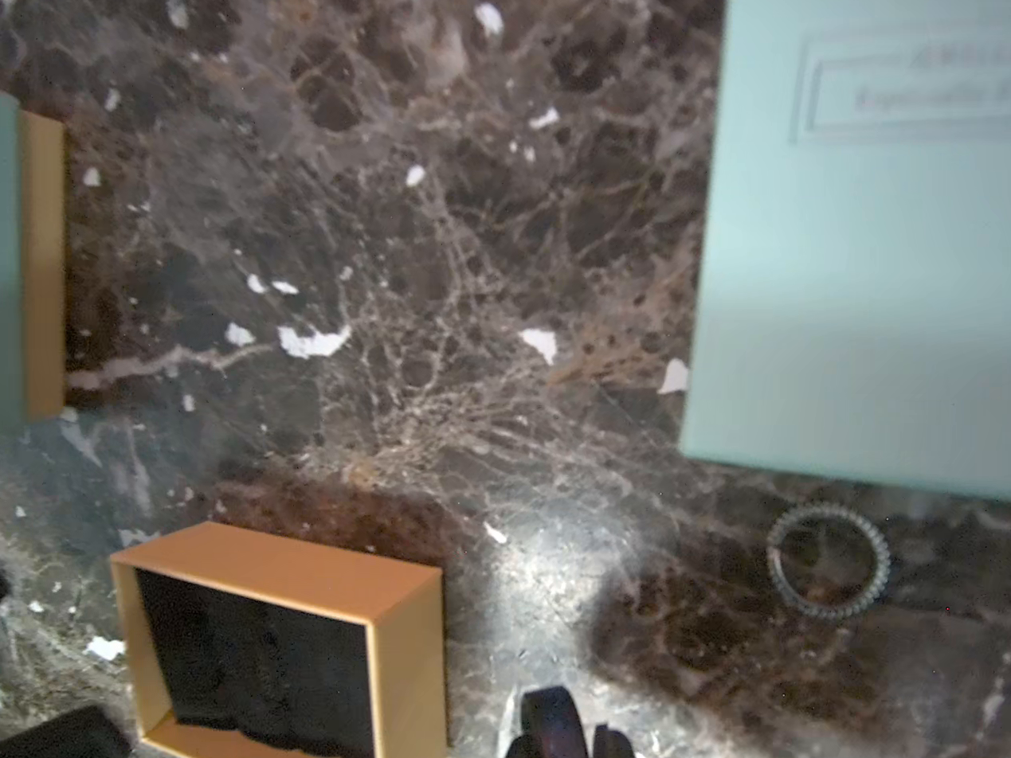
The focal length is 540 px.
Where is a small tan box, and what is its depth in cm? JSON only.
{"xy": [403, 712], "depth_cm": 11.4}
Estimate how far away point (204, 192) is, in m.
0.129
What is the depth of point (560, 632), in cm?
11.8
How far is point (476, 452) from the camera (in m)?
0.117
